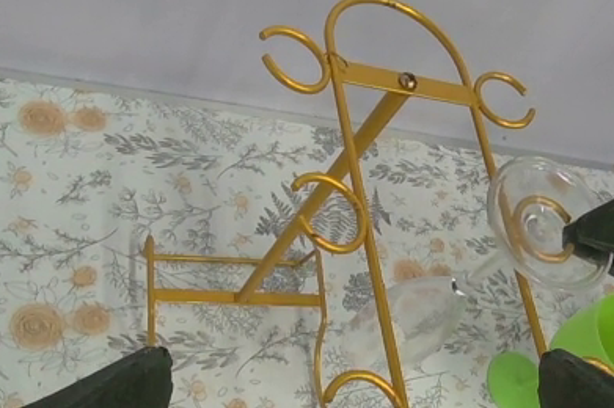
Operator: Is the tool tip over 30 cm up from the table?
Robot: Yep.
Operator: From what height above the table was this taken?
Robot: 52.6 cm.
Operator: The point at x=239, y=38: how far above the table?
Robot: 8.8 cm.
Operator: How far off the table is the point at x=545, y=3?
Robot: 21.1 cm.
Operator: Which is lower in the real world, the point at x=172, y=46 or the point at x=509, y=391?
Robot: The point at x=509, y=391.
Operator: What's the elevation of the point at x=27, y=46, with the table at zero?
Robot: 2.7 cm.
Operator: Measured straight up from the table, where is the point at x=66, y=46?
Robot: 3.6 cm.
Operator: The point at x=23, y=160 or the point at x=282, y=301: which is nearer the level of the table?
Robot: The point at x=23, y=160.
